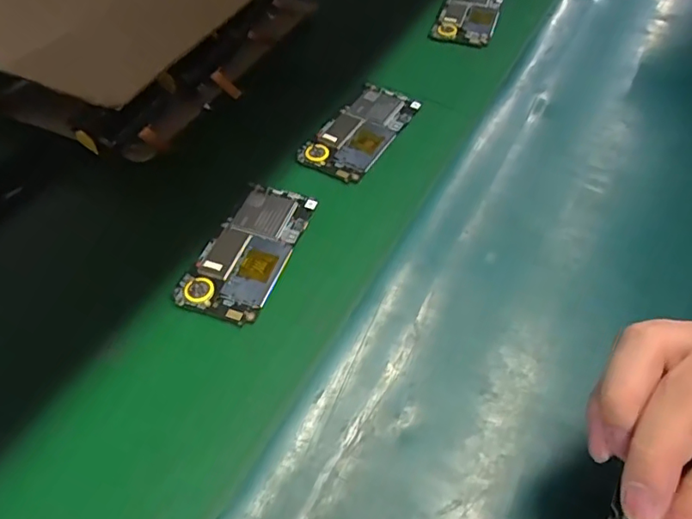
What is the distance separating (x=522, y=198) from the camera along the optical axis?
44.1 cm

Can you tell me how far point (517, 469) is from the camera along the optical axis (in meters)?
0.311

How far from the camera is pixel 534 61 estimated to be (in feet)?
1.810

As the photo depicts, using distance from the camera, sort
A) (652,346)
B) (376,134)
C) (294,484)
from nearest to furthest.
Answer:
(652,346) < (294,484) < (376,134)

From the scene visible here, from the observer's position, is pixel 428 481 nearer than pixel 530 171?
Yes

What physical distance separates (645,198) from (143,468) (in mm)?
425

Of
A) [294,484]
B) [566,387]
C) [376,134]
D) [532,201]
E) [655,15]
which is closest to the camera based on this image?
[294,484]

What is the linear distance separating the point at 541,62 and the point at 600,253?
0.787 feet

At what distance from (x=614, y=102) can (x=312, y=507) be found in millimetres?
462

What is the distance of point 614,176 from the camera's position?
45.6 cm

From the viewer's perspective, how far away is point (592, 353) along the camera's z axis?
35.5 centimetres

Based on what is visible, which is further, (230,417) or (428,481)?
(230,417)

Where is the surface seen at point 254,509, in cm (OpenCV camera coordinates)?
(-4.8, 13.3, 29.3)

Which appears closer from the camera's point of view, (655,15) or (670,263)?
(670,263)

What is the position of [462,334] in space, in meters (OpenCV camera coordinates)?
(0.079, 0.050, 0.364)

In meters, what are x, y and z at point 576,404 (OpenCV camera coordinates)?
(0.145, 0.090, 0.336)

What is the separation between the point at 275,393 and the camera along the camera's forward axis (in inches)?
14.20

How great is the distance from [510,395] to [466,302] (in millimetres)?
71

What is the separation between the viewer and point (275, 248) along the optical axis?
414mm

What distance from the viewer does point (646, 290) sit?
390 mm

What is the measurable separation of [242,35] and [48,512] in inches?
18.23

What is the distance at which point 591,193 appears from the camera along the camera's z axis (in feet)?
1.462
